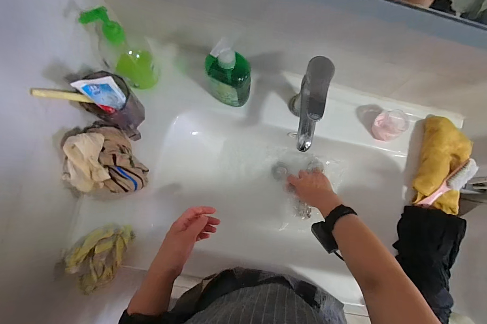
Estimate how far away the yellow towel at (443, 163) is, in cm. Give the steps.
Opposite edges: (450, 120), (433, 208)
Real size ≈ 20.3 cm
Apparent size = √((450 − 433)² + (208 − 120)²) = 90 px
Focal length ≈ 230 px
Depth = focal length × real size / apparent size = 230 × 20.3 / 90 = 51.9 cm
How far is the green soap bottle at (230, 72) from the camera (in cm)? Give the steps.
Opposite edges: (227, 39), (227, 105)
Real size ≈ 12.2 cm
Apparent size = 105 − 39 = 66 px
Depth = focal length × real size / apparent size = 230 × 12.2 / 66 = 42.5 cm
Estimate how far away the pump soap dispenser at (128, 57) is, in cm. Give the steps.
Opposite edges: (82, 11), (155, 85)
Real size ≈ 18.8 cm
Apparent size = √((155 − 82)² + (85 − 11)²) = 104 px
Depth = focal length × real size / apparent size = 230 × 18.8 / 104 = 41.6 cm
